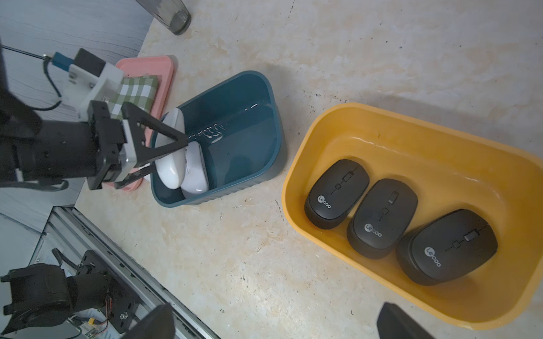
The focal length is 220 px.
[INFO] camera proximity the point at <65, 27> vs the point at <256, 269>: the point at <256, 269>
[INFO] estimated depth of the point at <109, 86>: 255 mm
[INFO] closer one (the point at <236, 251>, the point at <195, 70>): the point at <236, 251>
